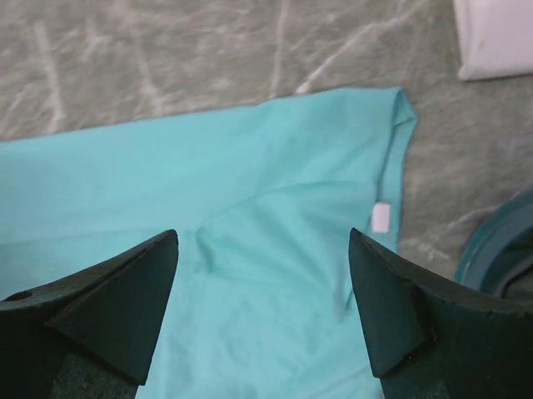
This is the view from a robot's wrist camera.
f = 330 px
Along the gripper's forward direction, how far do the fingertips have left to the cloth at (263, 187)?

128 millimetres forward.

